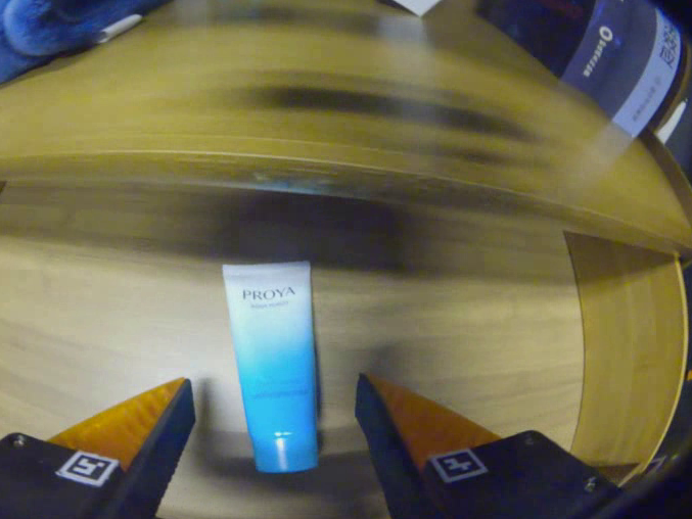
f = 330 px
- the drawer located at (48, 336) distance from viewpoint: 0.140m
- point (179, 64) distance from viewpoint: 0.100m
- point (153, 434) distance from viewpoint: 0.086m
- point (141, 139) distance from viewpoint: 0.078m
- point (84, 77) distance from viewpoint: 0.089m
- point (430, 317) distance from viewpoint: 0.206m
